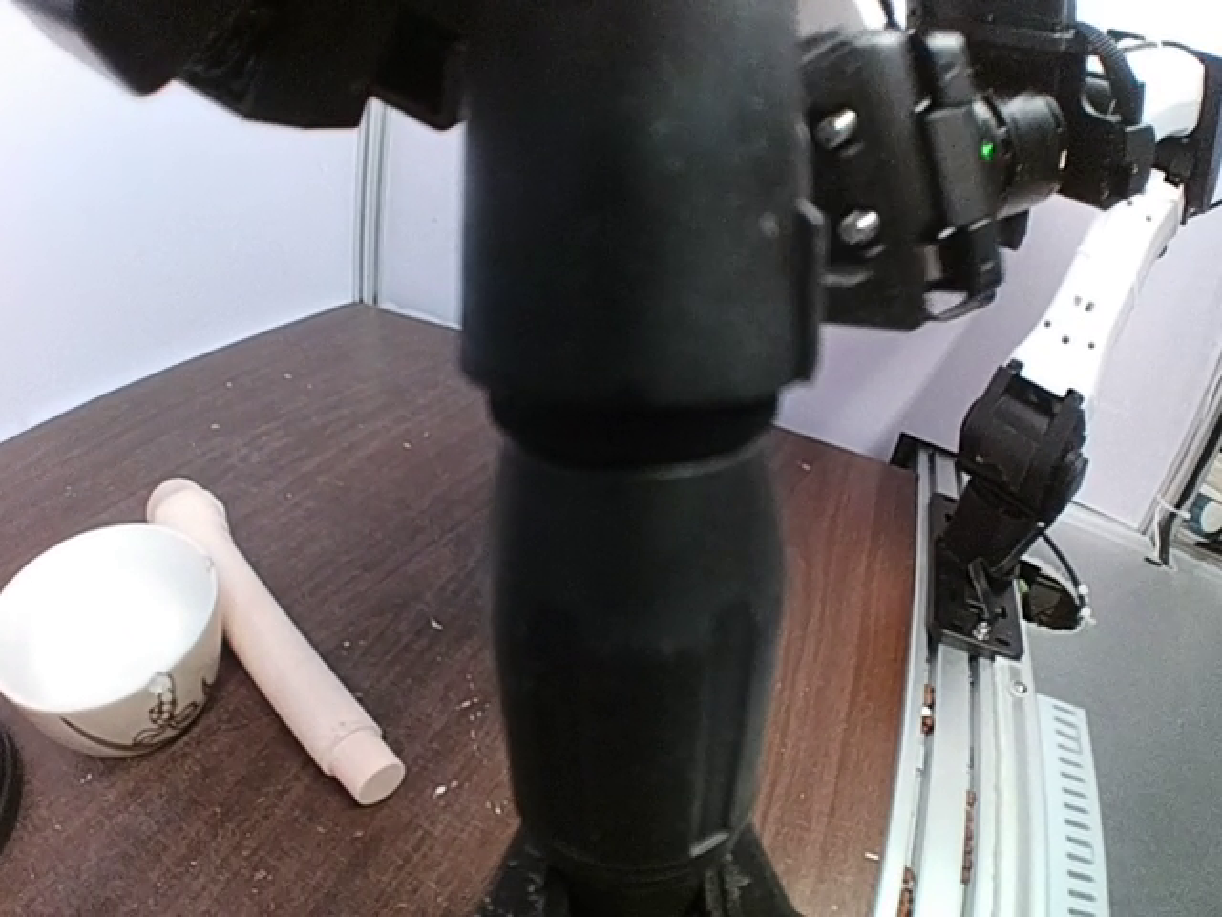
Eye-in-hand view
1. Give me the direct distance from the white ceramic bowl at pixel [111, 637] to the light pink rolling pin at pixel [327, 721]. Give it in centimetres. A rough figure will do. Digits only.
13
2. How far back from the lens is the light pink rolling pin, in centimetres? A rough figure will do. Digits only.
23
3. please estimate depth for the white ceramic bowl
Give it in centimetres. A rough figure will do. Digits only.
24
